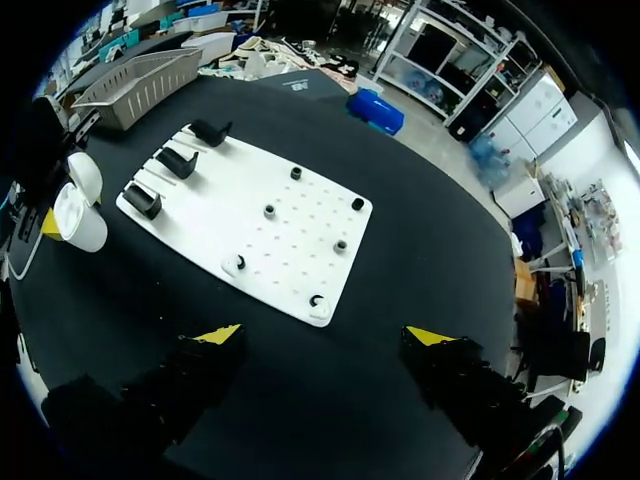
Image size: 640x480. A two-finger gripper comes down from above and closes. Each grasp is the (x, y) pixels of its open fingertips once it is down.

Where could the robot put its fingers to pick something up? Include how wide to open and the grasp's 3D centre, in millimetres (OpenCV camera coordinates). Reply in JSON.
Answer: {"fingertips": [[306, 313], [327, 291]], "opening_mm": 29, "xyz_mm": [-6, 47, 190]}

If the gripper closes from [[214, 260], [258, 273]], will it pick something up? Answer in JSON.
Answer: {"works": false, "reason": "slips"}

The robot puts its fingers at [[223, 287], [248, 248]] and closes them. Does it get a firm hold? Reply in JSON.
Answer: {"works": true}

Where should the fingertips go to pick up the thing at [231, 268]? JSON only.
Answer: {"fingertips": [[221, 282], [248, 251]]}

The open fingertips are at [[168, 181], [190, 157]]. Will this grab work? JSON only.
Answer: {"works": true}

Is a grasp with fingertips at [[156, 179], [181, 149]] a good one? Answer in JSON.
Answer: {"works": true}

